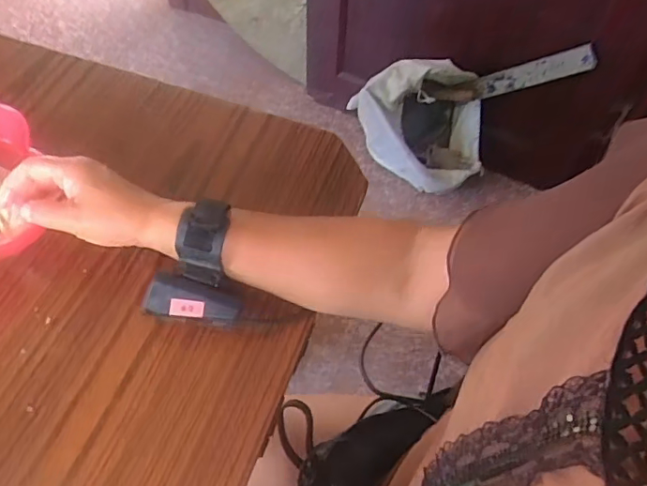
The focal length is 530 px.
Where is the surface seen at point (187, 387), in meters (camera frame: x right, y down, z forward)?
(-0.101, 0.107, 0.391)

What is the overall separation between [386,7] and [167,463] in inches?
47.55

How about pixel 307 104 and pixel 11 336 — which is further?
pixel 307 104

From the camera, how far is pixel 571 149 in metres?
1.366

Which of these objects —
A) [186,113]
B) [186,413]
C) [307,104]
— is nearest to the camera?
[186,413]

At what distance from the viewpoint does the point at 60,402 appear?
0.380 metres

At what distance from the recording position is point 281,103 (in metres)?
1.621

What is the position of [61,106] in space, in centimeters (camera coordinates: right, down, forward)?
(-26.8, -13.9, 54.0)

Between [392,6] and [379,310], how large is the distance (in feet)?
3.648

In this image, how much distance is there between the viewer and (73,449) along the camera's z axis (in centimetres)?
36.3

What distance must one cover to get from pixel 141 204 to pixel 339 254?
0.153 metres

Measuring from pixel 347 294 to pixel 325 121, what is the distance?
121.8 cm

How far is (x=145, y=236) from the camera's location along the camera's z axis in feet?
1.297

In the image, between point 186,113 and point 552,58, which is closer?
point 186,113

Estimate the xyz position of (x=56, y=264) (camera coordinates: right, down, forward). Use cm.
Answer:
(-22.5, 1.8, 44.7)

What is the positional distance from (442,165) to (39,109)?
3.340ft

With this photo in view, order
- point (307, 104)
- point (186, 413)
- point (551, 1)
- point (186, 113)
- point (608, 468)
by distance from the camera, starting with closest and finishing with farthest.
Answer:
point (608, 468), point (186, 413), point (186, 113), point (551, 1), point (307, 104)

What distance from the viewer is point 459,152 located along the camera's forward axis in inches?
53.69

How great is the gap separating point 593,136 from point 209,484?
1.314m

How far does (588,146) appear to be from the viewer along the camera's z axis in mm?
1360

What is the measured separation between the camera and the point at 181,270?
401 millimetres

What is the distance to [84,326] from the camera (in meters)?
0.416
